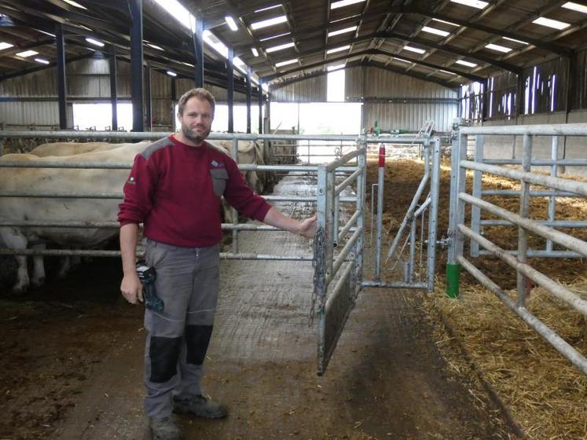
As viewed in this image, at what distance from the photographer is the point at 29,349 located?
13.3 ft

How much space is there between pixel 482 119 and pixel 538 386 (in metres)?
29.6

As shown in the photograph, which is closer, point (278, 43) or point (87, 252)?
point (87, 252)

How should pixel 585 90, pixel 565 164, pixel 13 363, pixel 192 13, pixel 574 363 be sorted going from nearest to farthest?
pixel 574 363, pixel 13 363, pixel 565 164, pixel 192 13, pixel 585 90

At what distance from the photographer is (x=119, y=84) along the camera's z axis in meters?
33.3

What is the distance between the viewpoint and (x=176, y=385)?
9.93ft

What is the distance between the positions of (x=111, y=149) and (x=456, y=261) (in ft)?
13.3

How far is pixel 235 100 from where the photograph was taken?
1335 inches

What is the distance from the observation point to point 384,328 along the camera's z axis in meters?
4.50

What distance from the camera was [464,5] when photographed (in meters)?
18.4

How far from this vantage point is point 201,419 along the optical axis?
3082 mm

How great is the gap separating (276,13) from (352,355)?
1508 cm

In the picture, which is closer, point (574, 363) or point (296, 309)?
point (574, 363)

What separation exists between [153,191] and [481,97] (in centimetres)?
3110

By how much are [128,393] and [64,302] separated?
2106 millimetres

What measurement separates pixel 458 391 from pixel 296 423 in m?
1.02

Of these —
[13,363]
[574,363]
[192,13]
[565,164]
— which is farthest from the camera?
[192,13]

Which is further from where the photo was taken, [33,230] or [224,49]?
[224,49]

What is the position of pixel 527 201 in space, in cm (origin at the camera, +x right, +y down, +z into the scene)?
(140, -11, 349)

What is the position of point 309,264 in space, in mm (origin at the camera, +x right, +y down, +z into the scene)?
(180, 509, 6711)

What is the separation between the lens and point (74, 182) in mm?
5605

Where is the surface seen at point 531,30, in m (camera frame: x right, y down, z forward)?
(7.90, -6.30, 19.44)

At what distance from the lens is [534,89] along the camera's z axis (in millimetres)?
23641
